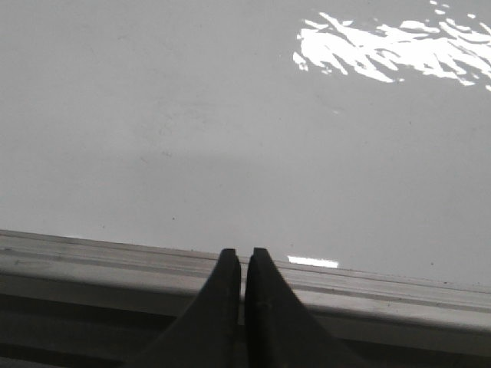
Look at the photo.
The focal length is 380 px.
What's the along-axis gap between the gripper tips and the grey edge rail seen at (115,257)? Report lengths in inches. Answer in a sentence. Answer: For the fingertips to be even with the grey edge rail seen at (115,257), the arm must advance 2 in.
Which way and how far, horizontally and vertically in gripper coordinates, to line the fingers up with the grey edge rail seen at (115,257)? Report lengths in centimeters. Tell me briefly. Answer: Move 6 cm to the left and 3 cm down.
